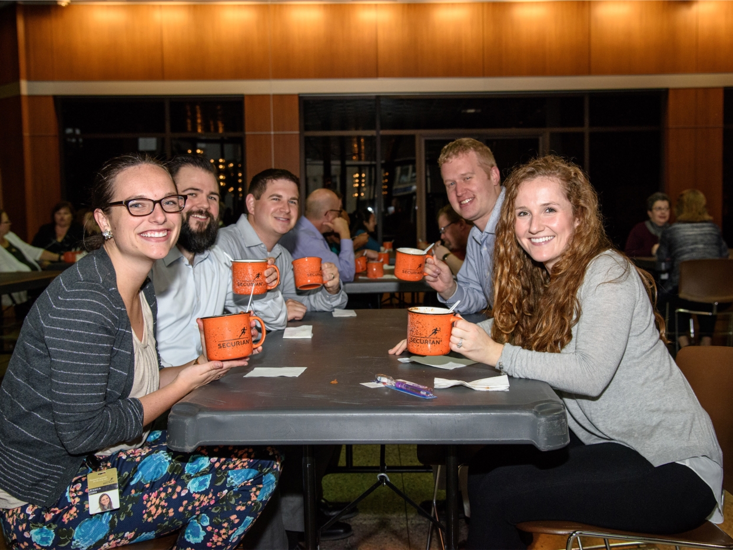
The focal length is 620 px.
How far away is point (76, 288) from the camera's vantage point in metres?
1.42

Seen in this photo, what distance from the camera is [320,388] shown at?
133 centimetres

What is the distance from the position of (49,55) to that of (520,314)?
8.76 m

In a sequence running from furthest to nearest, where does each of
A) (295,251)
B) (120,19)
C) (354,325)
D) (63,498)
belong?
(120,19), (295,251), (354,325), (63,498)

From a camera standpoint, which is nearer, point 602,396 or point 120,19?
point 602,396

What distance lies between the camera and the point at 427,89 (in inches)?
329

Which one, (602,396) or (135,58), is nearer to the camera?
(602,396)

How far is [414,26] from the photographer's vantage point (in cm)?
836

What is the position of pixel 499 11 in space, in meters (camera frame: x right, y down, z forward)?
(1.80, -3.57, 8.38)

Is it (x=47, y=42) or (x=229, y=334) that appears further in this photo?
(x=47, y=42)

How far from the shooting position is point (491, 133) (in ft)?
28.0

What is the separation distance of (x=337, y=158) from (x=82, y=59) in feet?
12.2

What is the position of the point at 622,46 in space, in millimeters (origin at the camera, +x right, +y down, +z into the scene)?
(3445, -3078, 8346)

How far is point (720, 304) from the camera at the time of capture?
5.25m

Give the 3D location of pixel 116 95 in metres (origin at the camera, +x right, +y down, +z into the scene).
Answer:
(-3.42, -2.46, 8.40)

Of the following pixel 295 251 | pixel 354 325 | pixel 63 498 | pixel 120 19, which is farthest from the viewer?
pixel 120 19

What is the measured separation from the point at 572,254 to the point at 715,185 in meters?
8.11

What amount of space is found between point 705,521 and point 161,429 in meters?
1.44

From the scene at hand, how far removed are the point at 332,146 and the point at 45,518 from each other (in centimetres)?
759

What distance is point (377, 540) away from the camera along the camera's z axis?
2405 millimetres

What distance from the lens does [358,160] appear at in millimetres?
8687

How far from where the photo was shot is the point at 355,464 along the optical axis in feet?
10.5

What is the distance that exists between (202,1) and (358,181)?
3210 millimetres
